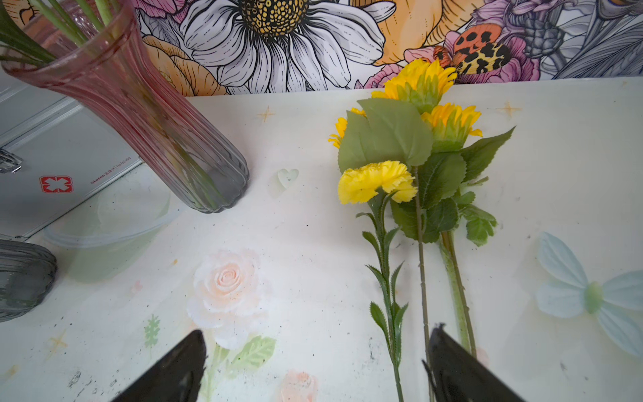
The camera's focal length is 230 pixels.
Query: Compute the lateral displacement of the pink ribbed vase from the center of the fingertips.
(1) left: 154 millimeters (2) right: 154 millimeters
Result: 1
Query: Is the thin green stem at pixel (465, 328) positioned to the left or right of the gripper in this frame?
(1) left (2) right
Result: 2
Query: Along the approach direction, how far must the gripper still advance to reach the thin green stem at pixel (465, 328)?
(1) 57 millimeters (2) 161 millimeters (3) 96 millimeters
Result: 3
Query: What's the range from the camera to the pink ribbed vase?
(1) 164 millimeters (2) 80 millimeters (3) 115 millimeters (4) 235 millimeters
Result: 1
